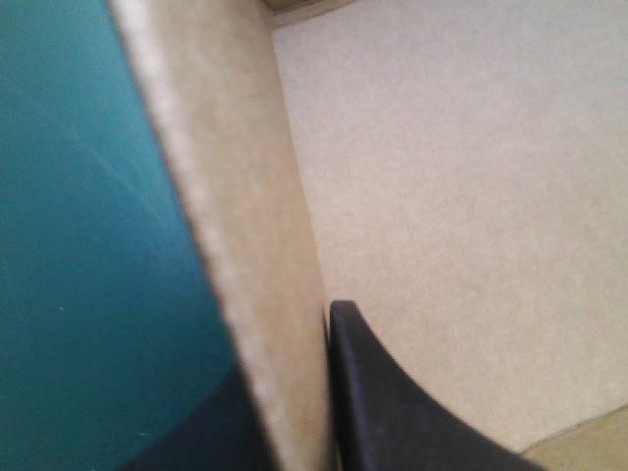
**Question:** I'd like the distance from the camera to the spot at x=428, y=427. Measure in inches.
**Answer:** Around 2.6 inches

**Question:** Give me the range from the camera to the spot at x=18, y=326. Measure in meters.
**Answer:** Around 0.247 meters

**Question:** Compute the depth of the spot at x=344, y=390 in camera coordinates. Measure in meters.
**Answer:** Around 0.085 meters

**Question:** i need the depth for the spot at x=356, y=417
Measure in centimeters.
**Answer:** Around 7.1 centimeters

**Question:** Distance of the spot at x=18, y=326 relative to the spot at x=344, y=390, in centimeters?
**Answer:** Around 22.4 centimeters

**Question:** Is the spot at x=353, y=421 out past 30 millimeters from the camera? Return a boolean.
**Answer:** True

